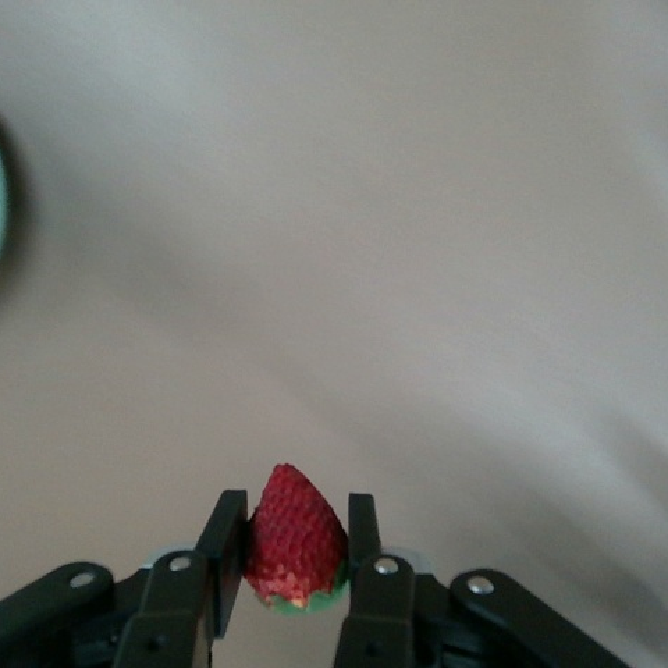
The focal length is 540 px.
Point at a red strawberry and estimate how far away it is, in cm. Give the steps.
Position in the image: (295, 562)
Endpoints: (290, 610), (307, 478)
Apparent span = sqrt((307 - 290)^2 + (610 - 478)^2) = 133 px
Physical span ≈ 3.5 cm
Distance = focal length * physical span / apparent span = 540 * 3.5 / 133 = 14.2 cm
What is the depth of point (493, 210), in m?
0.357
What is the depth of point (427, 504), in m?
0.383
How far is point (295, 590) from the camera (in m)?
0.130
